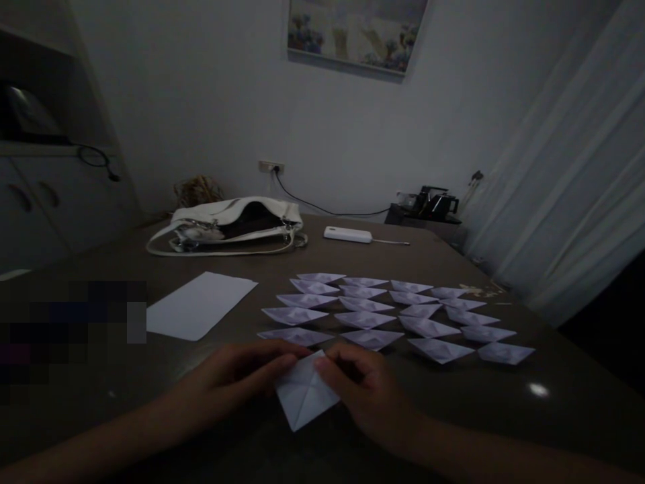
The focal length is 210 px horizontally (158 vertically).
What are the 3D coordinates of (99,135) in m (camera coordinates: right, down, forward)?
(-0.928, -0.597, 1.030)

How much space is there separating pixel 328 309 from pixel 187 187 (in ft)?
4.35

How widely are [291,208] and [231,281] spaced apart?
32.3 cm

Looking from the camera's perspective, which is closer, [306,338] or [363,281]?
[306,338]

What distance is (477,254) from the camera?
1287 millimetres

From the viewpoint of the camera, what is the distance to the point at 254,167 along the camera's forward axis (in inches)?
53.72

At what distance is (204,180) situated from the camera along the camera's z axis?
1270 mm

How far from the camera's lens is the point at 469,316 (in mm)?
340

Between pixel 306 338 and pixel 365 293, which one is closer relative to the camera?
pixel 306 338

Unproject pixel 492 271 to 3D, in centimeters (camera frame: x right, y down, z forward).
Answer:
(98.1, 22.3, 113.0)

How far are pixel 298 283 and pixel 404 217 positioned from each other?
3.466 ft

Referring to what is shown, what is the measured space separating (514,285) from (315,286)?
1.14m

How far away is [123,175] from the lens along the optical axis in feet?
3.76

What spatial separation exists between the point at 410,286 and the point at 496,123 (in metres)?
1.61

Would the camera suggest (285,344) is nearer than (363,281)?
Yes

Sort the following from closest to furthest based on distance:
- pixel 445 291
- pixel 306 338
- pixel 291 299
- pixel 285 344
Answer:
1. pixel 285 344
2. pixel 306 338
3. pixel 291 299
4. pixel 445 291

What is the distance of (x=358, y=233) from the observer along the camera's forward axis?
66.1cm

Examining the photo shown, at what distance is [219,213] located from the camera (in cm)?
58.0

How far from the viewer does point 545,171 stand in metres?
0.95

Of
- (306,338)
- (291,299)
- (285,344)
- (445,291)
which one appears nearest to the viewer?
(285,344)

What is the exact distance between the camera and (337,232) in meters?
0.66

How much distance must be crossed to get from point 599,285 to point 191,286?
1.26 m

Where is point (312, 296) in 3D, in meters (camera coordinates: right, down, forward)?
(-0.014, 0.120, 0.357)
